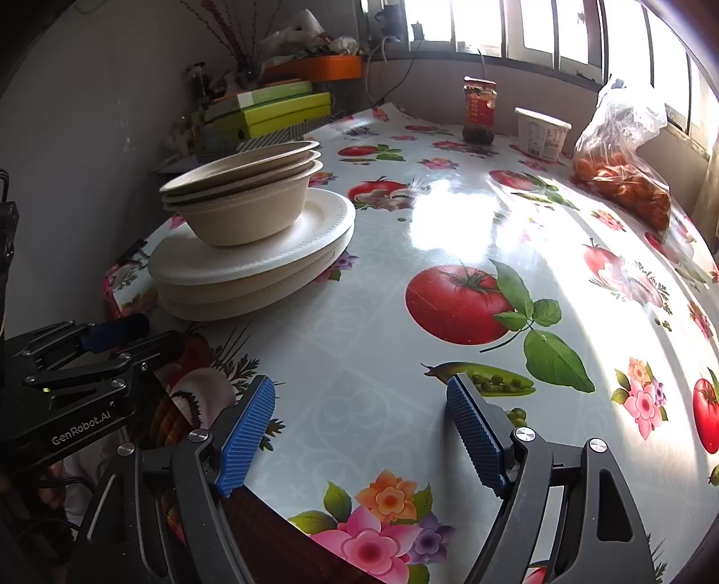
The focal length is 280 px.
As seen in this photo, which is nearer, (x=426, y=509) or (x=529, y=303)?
(x=426, y=509)

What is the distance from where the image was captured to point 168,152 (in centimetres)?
75.8

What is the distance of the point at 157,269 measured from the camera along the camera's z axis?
0.155 m

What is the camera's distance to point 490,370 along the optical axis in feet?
0.414

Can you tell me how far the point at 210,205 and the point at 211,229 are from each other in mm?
29

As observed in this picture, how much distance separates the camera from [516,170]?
1.060 ft

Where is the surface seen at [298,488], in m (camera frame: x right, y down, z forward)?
(-0.025, 0.076, 0.095)

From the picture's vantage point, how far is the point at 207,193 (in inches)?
5.34

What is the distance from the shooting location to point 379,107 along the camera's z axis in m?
0.559

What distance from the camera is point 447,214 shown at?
0.763 ft

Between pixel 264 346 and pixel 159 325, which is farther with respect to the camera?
pixel 159 325

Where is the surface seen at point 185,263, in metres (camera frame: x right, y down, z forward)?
(-0.130, -0.032, 0.176)

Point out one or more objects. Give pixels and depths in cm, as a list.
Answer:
- jar (480, 109): 38.3 cm
- white tub (542, 134): 34.8 cm
- bowls (244, 198): 14.8 cm
- table (449, 233): 21.2 cm

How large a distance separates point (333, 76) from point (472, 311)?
75.7 cm

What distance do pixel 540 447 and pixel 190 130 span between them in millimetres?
1171

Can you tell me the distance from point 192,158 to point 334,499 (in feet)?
3.270

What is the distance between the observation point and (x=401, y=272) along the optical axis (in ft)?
0.600

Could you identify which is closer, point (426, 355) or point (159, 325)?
point (426, 355)
